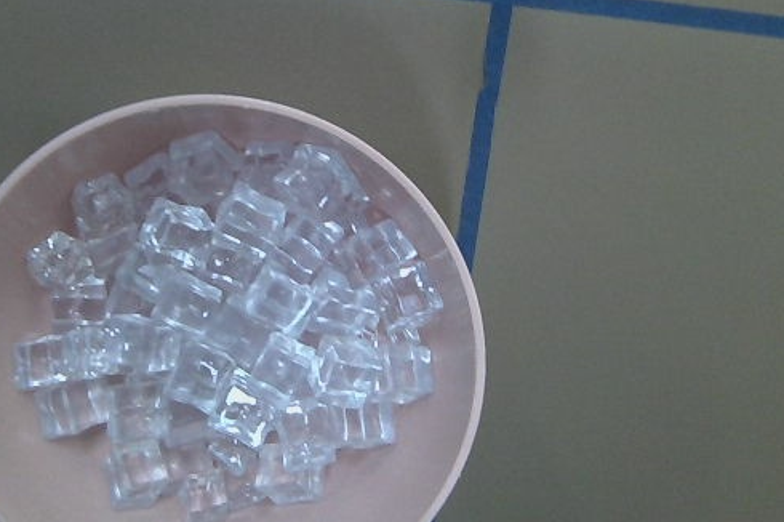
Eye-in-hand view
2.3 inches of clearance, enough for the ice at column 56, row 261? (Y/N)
Y

